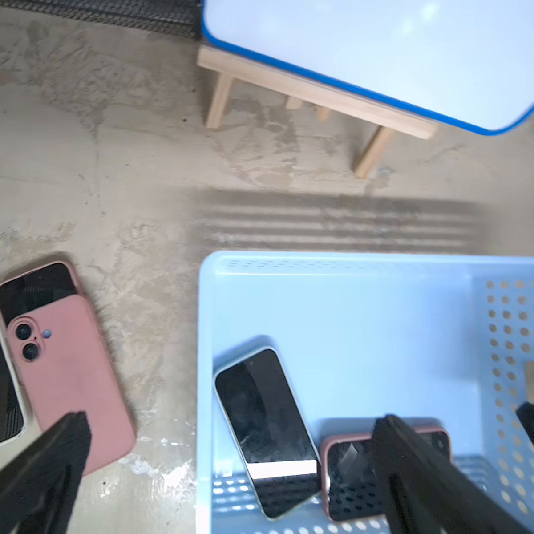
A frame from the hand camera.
Please estimate the fingertips' distance from the pale mint case seen at (263, 416). Roughly is fine.
About 22 centimeters
What forward advance puts the fingertips level with the pink case seen at (346, 463)? Roughly is fine.
About 12 centimeters
The pink case seen at (346, 463) is on the left or the right of the end effector?
Right
In the picture from the camera on the wrist, what's the up/down difference between the pink case seen at (346, 463) and the gripper's direction line? Roughly is fine.
Down by 22 centimeters
